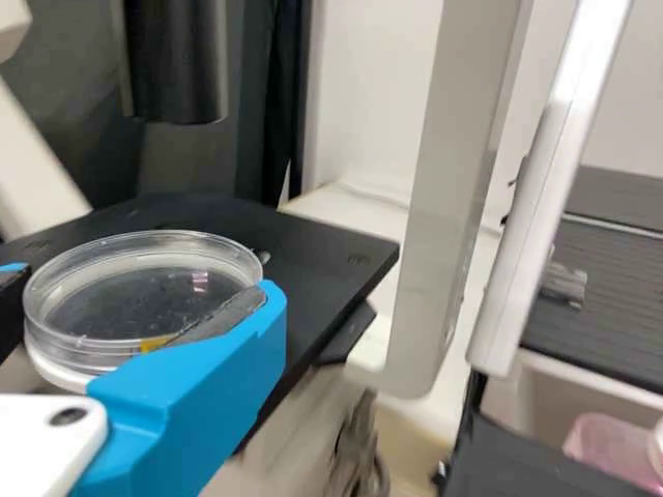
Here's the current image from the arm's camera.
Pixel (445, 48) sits 145 millimeters from the camera.
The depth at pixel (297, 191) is 1059 millimeters.
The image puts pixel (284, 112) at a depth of 993 millimeters.
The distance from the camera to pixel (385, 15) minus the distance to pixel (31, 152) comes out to 556 millimeters.
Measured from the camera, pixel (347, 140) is 972 millimeters away.
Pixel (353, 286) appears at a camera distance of 211 millimeters.
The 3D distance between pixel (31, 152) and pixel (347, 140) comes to 735 millimeters.
